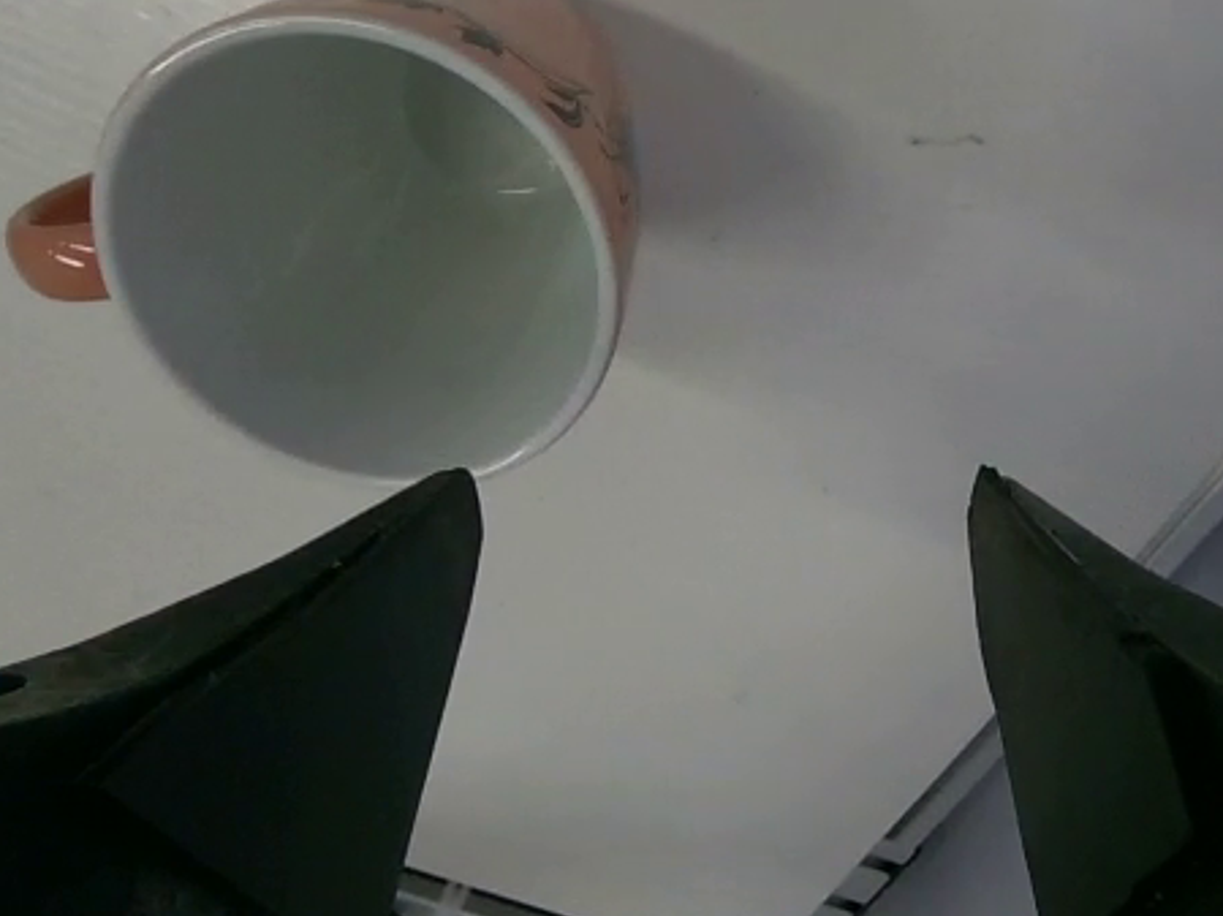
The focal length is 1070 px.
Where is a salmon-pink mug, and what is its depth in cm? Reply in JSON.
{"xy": [360, 218], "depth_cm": 22.2}
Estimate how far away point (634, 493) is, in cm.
31.0
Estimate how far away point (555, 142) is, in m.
0.15
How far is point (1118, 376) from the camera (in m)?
0.29
